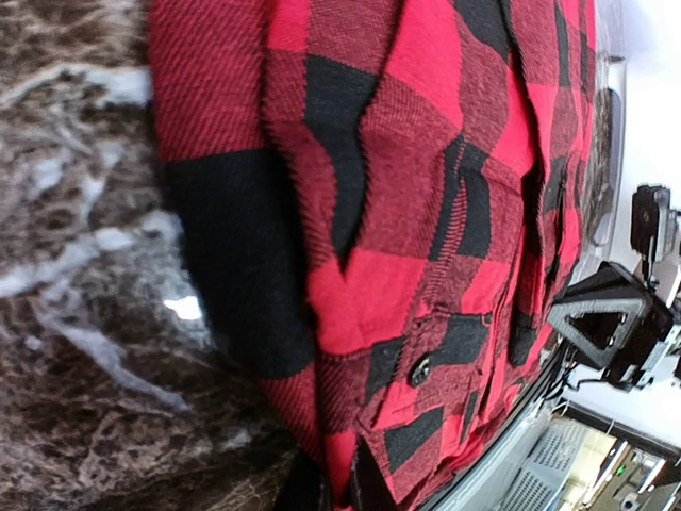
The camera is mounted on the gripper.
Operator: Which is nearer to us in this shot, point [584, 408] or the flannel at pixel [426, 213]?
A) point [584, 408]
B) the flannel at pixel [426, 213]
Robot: B
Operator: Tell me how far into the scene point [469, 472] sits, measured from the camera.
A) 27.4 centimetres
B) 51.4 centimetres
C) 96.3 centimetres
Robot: A
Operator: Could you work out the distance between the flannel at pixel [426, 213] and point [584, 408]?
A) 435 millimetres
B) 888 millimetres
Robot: B
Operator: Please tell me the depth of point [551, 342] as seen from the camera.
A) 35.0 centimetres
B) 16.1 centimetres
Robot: A
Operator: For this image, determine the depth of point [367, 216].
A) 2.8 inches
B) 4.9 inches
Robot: A
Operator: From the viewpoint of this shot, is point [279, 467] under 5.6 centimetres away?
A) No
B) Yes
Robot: A
